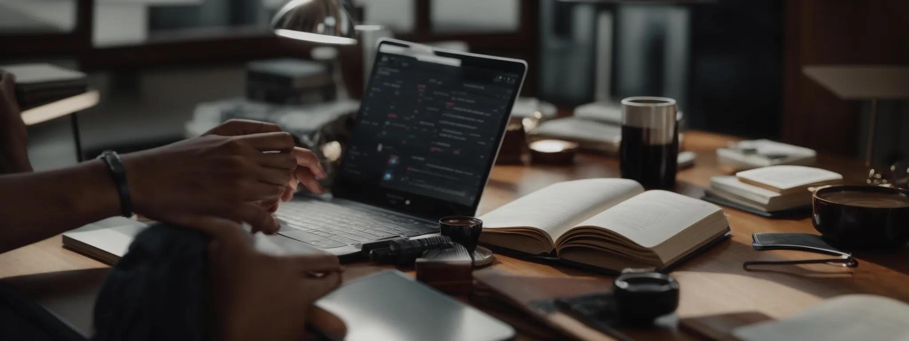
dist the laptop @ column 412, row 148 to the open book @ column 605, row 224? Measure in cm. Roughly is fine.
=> Approx. 32 cm.
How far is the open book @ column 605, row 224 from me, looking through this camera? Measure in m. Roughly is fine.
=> Approx. 1.31 m.
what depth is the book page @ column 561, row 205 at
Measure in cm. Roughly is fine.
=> Approx. 141 cm.
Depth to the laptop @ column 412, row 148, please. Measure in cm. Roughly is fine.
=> Approx. 154 cm.
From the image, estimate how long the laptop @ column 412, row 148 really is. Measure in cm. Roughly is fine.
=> Approx. 30 cm.
